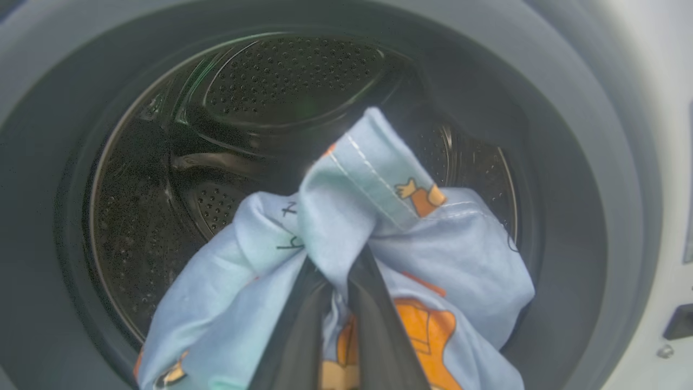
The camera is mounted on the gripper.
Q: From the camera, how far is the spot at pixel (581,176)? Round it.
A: approx. 10 cm
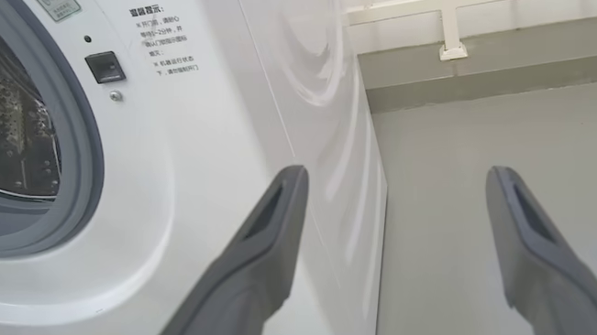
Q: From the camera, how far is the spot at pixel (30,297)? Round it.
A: approx. 53 cm
